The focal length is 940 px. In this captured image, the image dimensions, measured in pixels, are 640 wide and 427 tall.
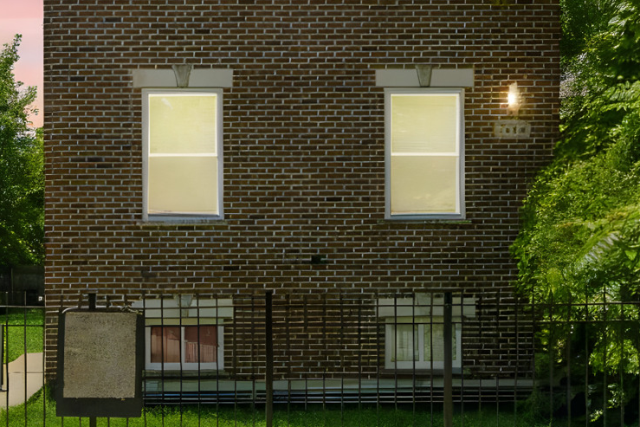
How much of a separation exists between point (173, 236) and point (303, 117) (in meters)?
2.41

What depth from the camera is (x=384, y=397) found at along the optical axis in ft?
41.5

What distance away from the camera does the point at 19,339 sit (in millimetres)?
19853

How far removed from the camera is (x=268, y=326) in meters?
7.84

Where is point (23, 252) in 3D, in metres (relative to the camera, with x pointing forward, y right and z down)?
(34.46, -11.05, 1.48)

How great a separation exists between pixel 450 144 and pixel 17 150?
2479cm

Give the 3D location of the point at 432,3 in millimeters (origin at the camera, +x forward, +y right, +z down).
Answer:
(12969, 1554, -2915)

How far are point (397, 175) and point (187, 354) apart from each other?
3817 millimetres

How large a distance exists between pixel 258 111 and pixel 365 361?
3669mm

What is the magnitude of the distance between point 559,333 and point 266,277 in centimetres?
377

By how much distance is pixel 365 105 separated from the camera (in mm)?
12951

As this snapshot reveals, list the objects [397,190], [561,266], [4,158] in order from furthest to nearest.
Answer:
[4,158] → [397,190] → [561,266]

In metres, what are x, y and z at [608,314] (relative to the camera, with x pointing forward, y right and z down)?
(10.01, 2.90, 1.00)

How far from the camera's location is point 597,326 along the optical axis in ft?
36.6

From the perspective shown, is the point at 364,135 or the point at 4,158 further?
the point at 4,158

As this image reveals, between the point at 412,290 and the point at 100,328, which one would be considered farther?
the point at 412,290

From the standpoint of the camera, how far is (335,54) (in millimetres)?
12844

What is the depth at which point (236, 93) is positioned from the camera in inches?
500

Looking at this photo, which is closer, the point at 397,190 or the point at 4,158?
the point at 397,190

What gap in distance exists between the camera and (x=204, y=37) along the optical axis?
1261 centimetres

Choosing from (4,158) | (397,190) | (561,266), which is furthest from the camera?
(4,158)

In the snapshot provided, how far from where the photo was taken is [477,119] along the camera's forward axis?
13189 mm

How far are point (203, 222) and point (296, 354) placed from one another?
219cm
